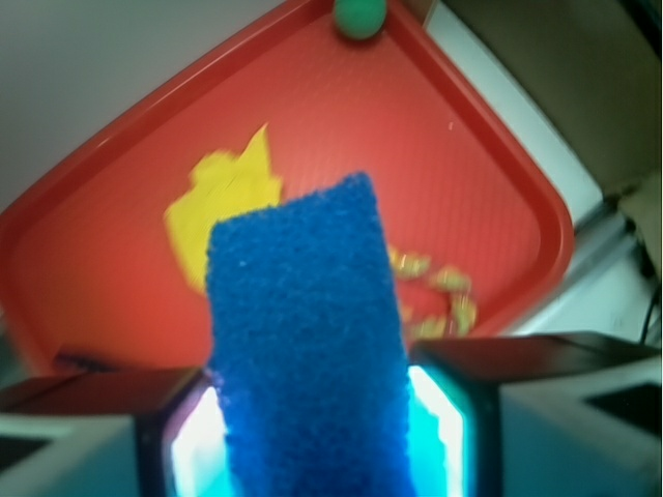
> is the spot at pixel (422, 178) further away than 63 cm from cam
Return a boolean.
false
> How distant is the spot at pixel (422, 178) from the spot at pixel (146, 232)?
~20.9 cm
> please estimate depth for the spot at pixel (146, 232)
~25.2 cm
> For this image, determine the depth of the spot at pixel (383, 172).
~25.2 cm
